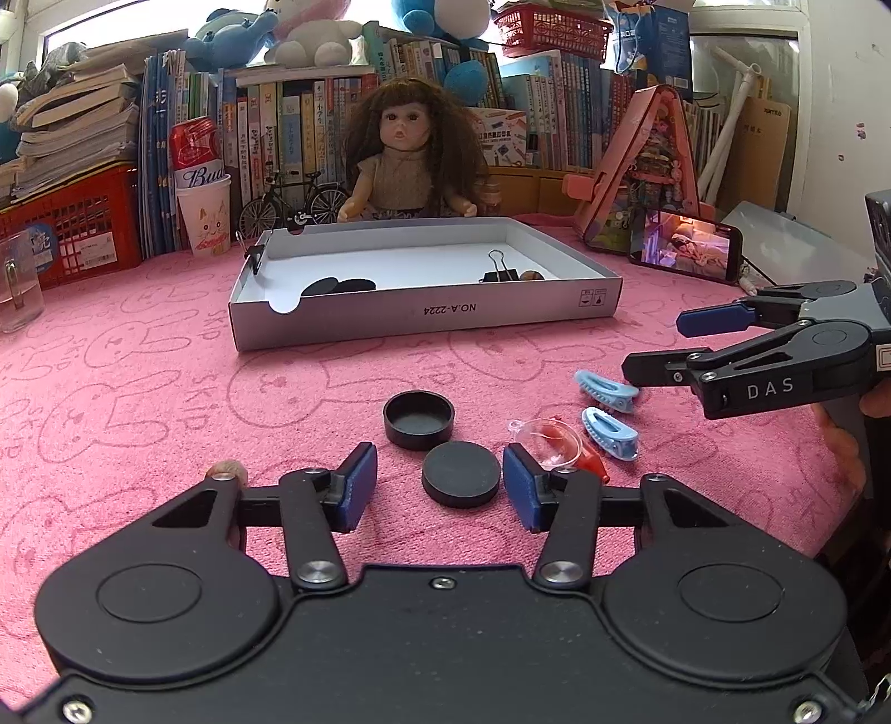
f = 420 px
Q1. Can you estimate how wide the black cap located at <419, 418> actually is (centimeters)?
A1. 3.4

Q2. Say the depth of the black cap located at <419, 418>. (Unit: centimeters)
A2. 20.3

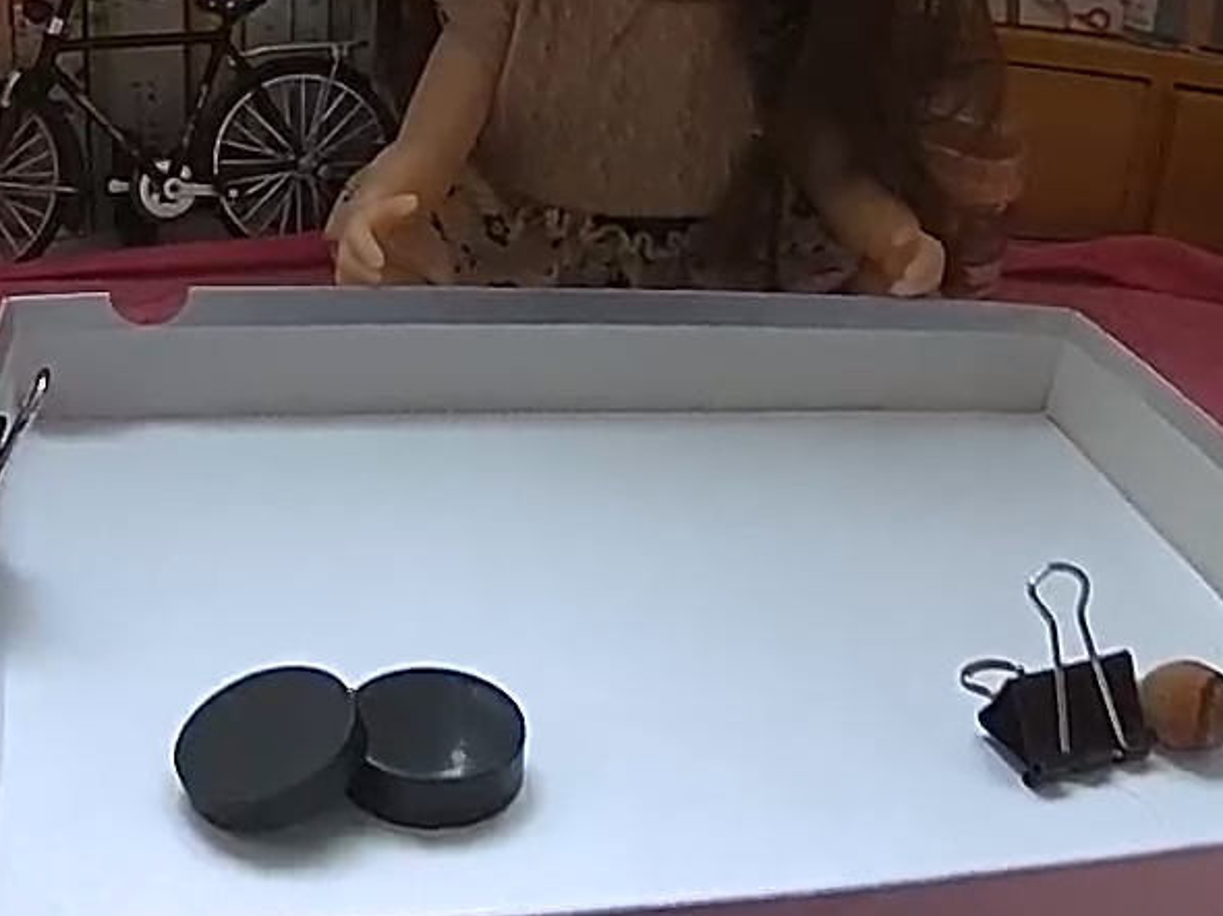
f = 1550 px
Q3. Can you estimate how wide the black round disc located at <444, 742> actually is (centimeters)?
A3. 2.9

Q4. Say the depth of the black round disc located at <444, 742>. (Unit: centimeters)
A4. 27.5

